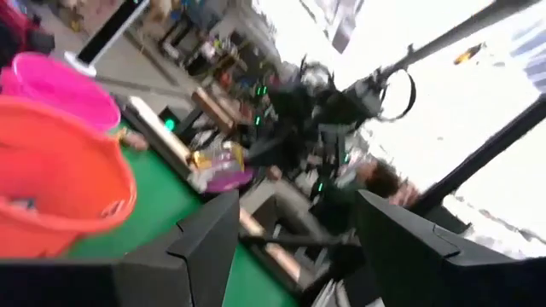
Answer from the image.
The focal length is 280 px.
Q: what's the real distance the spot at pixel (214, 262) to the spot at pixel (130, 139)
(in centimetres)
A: 64.5 centimetres
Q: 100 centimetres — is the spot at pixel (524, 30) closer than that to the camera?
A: No
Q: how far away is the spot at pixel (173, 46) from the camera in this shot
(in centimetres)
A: 545.0 centimetres
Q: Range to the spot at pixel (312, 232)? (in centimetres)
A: 194.7 centimetres
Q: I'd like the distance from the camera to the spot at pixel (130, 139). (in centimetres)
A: 63.3 centimetres
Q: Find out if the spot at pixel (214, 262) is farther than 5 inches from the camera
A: No
